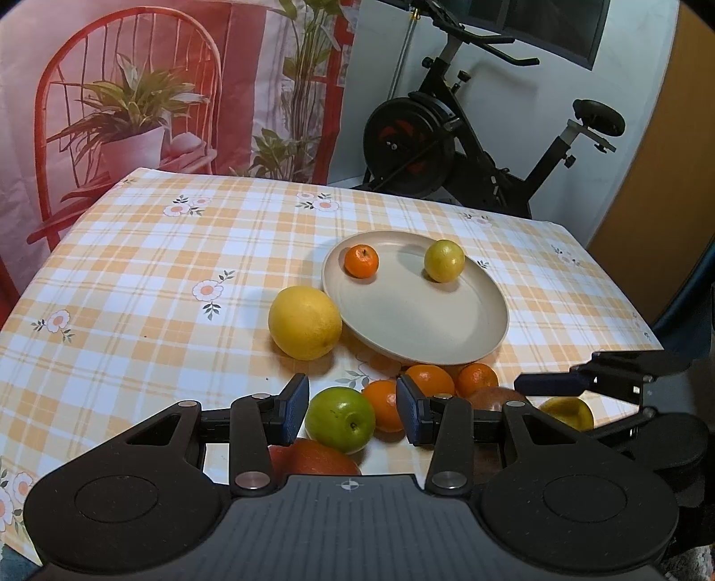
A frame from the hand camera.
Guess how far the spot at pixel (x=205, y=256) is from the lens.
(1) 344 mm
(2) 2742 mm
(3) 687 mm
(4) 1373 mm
1
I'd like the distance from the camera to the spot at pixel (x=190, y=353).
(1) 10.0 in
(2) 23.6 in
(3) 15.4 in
1
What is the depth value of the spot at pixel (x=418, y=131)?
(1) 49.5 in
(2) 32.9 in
1
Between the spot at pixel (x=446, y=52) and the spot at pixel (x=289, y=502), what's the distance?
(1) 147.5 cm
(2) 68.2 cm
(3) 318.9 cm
1
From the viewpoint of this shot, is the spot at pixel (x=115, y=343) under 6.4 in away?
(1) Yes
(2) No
2
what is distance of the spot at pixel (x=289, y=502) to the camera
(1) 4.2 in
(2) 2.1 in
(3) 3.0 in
2
